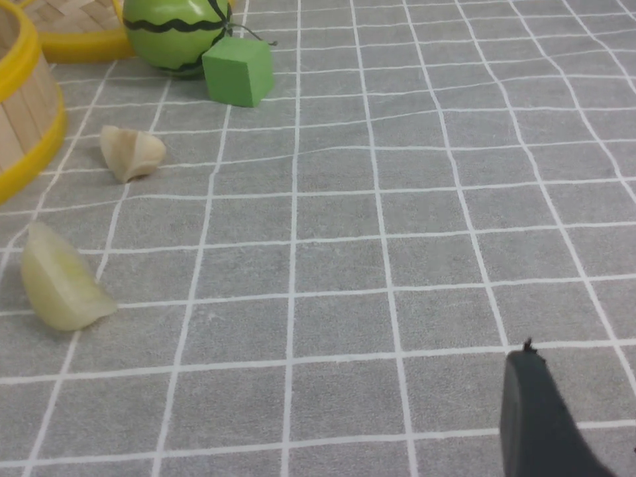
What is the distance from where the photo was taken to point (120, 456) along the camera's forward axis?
235mm

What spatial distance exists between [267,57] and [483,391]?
28.8cm

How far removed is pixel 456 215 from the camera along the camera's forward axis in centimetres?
32.9

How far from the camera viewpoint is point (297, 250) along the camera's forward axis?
0.32m

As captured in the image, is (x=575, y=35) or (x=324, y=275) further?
(x=575, y=35)

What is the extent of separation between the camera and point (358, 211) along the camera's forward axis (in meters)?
0.34

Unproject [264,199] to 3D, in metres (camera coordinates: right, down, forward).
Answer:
(-0.031, -0.023, 0.348)

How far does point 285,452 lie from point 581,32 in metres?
0.44

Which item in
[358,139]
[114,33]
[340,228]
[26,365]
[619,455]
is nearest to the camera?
[619,455]

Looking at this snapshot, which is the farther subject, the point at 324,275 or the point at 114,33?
the point at 114,33

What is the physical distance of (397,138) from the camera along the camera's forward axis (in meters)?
0.39

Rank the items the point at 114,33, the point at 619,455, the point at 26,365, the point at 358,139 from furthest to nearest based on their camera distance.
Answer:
the point at 114,33, the point at 358,139, the point at 26,365, the point at 619,455

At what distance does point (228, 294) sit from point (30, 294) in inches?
3.44

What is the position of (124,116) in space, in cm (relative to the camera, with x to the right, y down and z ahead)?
(-13.3, -8.3, 42.6)

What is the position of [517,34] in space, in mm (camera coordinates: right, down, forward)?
(168, -172, 500)

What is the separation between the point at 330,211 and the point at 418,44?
0.22 m

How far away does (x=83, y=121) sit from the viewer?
42.4cm

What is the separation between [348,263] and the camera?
307 mm

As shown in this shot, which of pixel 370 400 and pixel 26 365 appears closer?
pixel 370 400

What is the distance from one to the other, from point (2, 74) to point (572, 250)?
321mm

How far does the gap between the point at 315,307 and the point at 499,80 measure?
0.26 meters

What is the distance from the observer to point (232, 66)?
0.41 m

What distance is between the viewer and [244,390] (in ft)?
0.83
